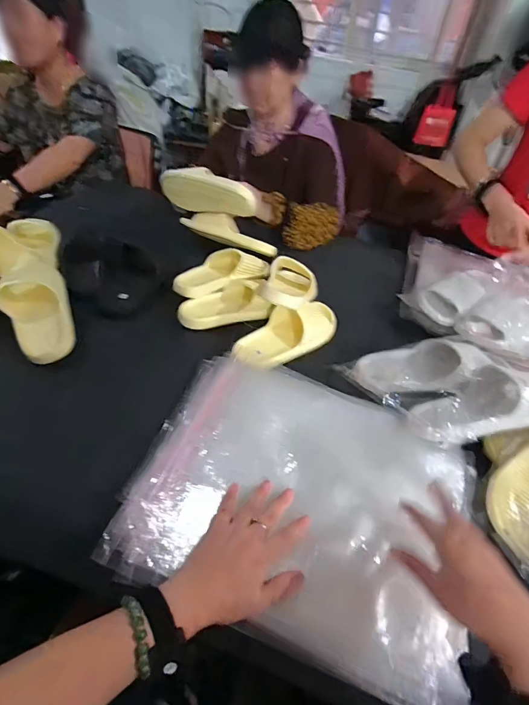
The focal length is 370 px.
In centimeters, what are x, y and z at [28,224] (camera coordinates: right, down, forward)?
(-54.9, -29.9, 86.6)

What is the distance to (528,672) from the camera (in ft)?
0.87

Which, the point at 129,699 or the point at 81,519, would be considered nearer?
the point at 129,699

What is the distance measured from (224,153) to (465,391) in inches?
37.98

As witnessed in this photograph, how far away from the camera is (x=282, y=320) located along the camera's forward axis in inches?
29.17

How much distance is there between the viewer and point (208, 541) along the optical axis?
44.3cm

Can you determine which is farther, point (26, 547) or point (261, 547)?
point (26, 547)

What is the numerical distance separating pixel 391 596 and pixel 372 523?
0.08 meters

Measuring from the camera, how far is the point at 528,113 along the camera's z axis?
847mm

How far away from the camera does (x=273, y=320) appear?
73.6cm

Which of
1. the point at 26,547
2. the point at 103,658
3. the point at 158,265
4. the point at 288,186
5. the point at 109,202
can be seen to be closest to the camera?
the point at 103,658

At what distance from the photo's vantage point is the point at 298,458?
0.53 meters

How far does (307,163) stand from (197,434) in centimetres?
89.2

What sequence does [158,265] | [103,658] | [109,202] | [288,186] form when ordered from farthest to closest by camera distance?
[109,202] → [288,186] → [158,265] → [103,658]

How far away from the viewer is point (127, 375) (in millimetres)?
751

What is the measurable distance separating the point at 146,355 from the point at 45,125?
1066mm

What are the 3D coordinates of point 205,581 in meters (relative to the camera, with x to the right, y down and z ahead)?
(-0.064, 0.248, 0.402)

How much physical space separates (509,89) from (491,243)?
0.37 meters

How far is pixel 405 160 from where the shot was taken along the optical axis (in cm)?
142.2

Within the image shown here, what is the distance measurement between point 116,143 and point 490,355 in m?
1.40

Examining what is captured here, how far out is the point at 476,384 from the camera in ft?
2.06

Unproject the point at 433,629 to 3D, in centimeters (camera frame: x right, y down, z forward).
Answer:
(18.4, 30.1, 40.3)

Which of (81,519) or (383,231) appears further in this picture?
(383,231)
